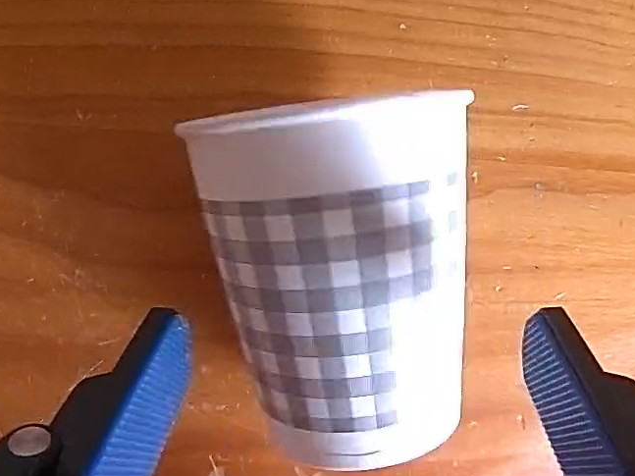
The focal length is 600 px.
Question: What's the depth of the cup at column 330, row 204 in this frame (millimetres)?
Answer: 115 millimeters.

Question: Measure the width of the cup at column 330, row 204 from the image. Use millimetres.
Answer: 54 millimeters.

